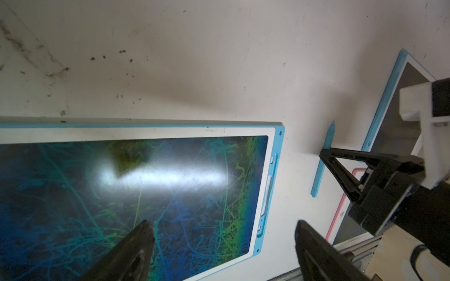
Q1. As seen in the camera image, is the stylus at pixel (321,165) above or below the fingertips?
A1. above

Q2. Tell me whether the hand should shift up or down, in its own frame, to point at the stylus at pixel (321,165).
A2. down

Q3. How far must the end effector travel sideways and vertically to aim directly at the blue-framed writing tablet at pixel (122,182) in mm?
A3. left 83, up 1

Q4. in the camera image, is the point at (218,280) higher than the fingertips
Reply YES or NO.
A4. NO

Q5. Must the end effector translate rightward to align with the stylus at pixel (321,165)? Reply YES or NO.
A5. YES

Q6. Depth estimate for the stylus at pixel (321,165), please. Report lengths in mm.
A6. 249

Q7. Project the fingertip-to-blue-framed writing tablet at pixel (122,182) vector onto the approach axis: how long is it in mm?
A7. 38

